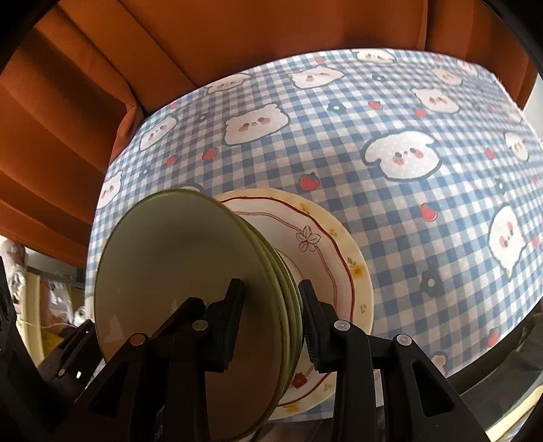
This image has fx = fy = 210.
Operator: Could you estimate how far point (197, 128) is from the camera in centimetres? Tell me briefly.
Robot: 31.6 cm or so.
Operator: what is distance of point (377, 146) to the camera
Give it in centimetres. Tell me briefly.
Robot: It's 22.1 cm away.
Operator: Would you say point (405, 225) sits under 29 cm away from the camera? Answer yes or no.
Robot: Yes
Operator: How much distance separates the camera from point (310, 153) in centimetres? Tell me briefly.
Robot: The depth is 23.9 cm.
